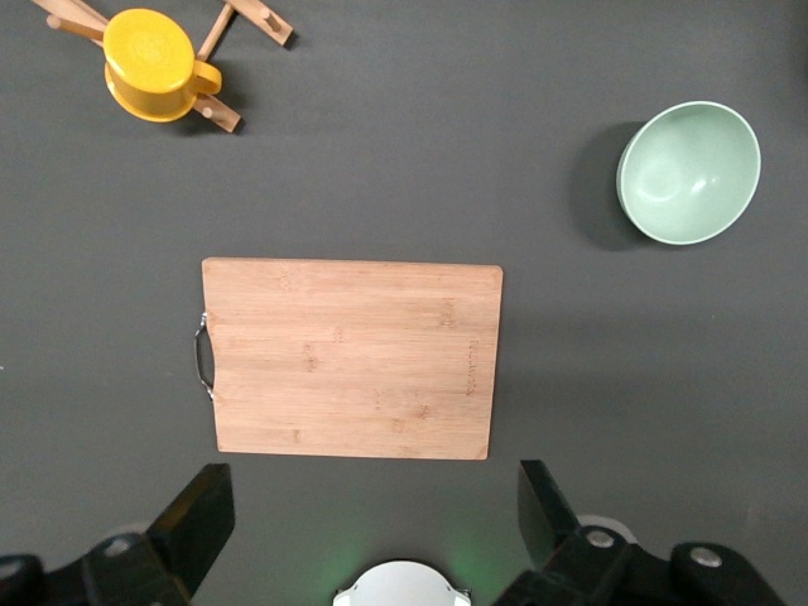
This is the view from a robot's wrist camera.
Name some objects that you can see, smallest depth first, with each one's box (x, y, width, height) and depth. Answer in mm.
1. yellow mug: [104, 9, 118, 113], 398 mm
2. light green bowl: [617, 101, 143, 144], 504 mm
3. wooden cutting board: [202, 259, 300, 201], 563 mm

